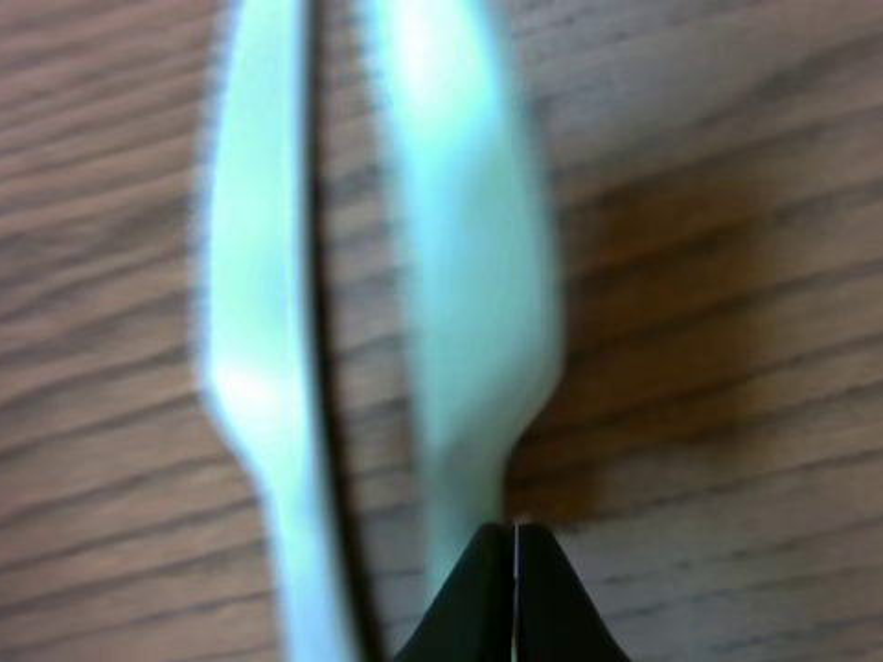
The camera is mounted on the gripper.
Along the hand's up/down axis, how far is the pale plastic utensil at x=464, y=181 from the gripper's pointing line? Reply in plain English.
I'd say 0.05 m up.

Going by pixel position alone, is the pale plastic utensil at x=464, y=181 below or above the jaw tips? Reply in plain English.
The pale plastic utensil at x=464, y=181 appears above the jaw tips in the picture.

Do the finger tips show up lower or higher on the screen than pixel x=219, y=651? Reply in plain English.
The finger tips are higher in the picture.

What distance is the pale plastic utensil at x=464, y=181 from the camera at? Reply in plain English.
The pale plastic utensil at x=464, y=181 sits about 0.09 m away.

